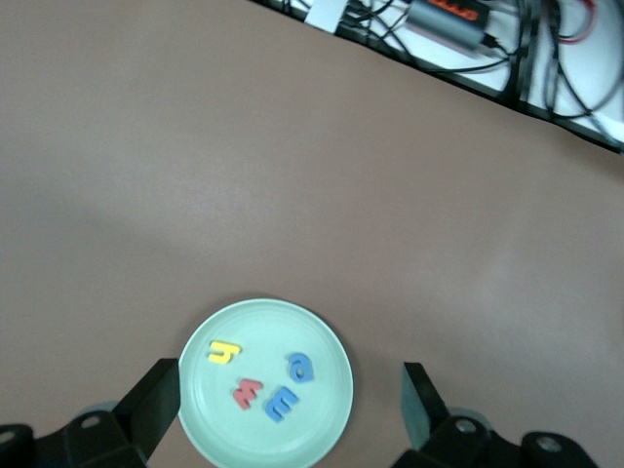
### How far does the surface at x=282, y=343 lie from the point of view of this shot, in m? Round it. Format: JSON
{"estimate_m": 0.44}

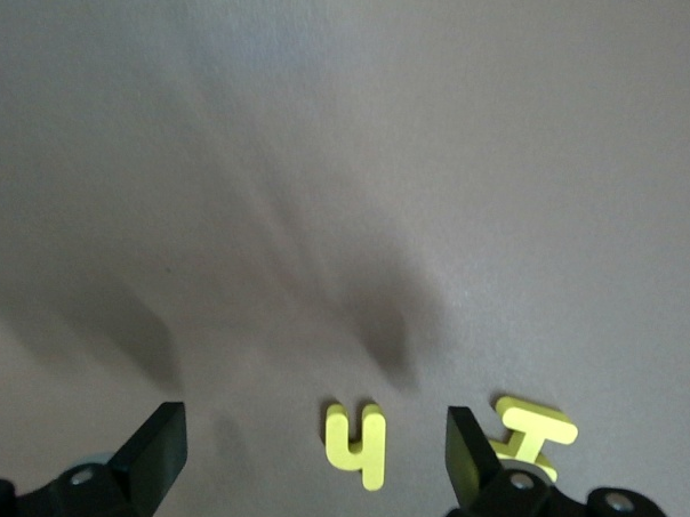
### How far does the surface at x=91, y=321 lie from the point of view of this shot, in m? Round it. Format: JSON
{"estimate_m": 0.17}

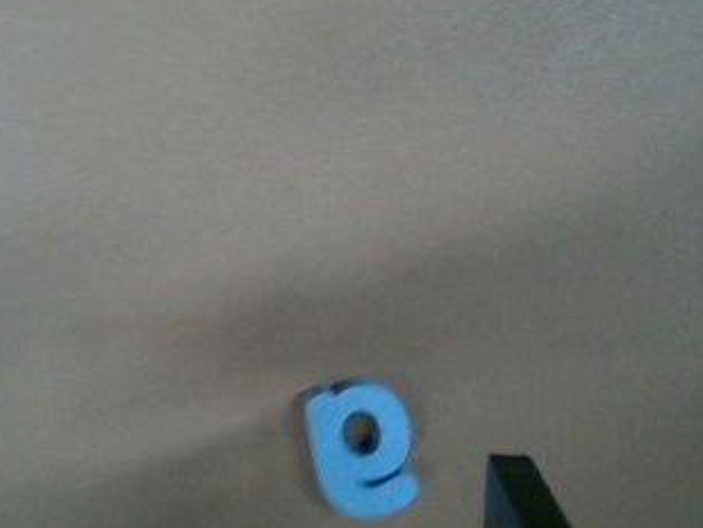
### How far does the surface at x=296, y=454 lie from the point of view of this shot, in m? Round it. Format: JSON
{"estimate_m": 0.23}

